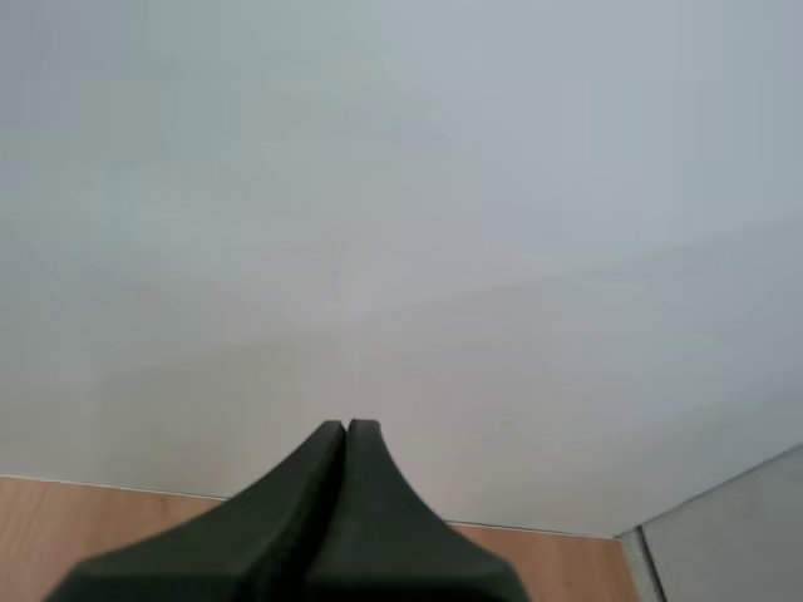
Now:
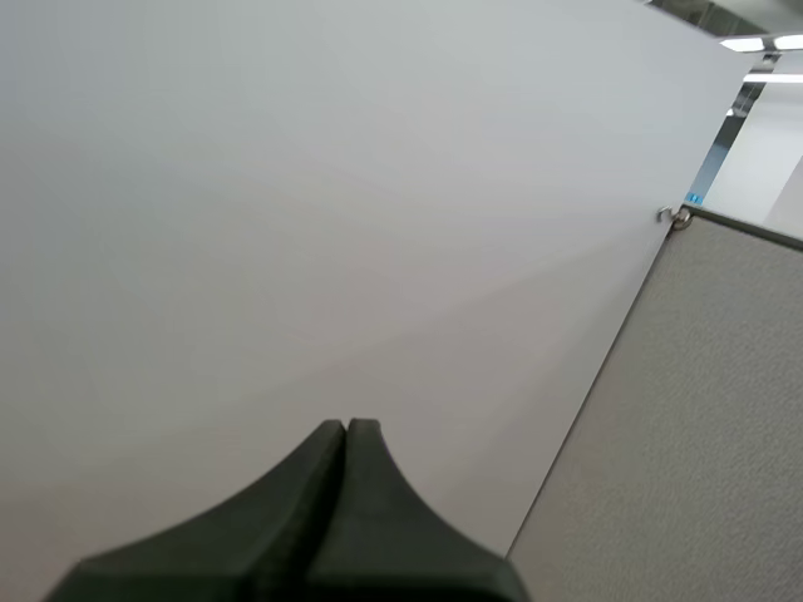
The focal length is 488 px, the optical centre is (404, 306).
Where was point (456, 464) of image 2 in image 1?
[708, 410]
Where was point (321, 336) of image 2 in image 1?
[637, 211]
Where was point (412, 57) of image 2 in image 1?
out of view
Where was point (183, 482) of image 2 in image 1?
[330, 385]
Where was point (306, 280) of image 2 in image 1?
[678, 88]
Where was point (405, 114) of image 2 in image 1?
out of view
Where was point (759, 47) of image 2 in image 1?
out of view
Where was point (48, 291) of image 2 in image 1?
[117, 38]
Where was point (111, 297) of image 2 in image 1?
[251, 72]
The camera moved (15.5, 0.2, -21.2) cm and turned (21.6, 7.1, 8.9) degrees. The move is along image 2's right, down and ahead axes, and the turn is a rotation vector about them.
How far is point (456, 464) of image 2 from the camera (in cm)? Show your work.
In image 1: (708, 410)
Lens distortion: small
Without the rotation = (708, 410) rotated by (-21.6, -7.1, -8.9) degrees = (693, 561)
Disparity in x = 693 - 456 = 237 px
Pixels from centre = 693 - 404 = 289 px
Depth = (focal length · move right - pixels from centre · move ahead) / disparity = (488 · 15.5 - 289 · (-21.2)) / 237 = (7564 - (-6126.8)) / 237 = 13690.8 / 237 = 57.8 cm
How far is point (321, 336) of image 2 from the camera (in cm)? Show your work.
In image 1: (637, 211)
Lens distortion: small
Without the rotation = (637, 211) rotated by (-21.6, -7.1, -8.9) degrees = (561, 368)
Disparity in x = 561 - 321 = 240 px
Pixels from centre = 561 - 404 = 157 px
Depth = (focal length · move right - pixels from centre · move ahead) / disparity = (488 · 15.5 - 157 · (-21.2)) / 240 = (7564 - (-3328.4)) / 240 = 10892.4 / 240 = 45.4 cm
